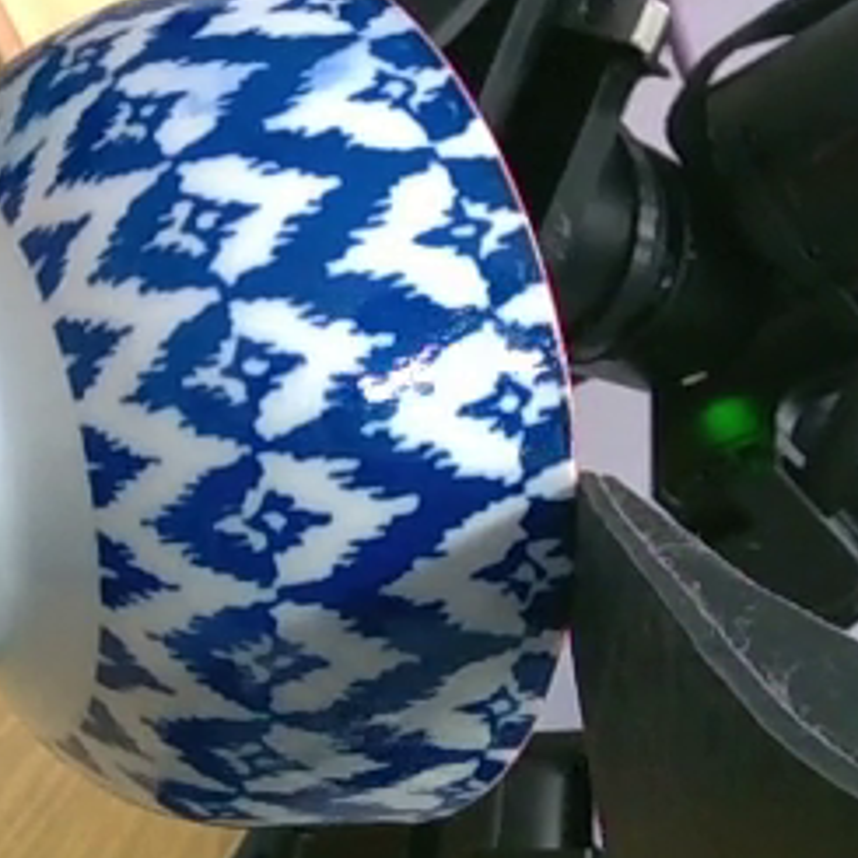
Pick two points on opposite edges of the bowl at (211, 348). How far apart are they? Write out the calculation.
Actual span ≈ 9.7 cm
Opposite edges: (39, 48), (424, 818)
Span in the image = √((424 - 39)² + (818 - 48)²) = 861 px
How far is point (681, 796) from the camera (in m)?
0.102
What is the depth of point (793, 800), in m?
0.078
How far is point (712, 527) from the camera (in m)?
0.326
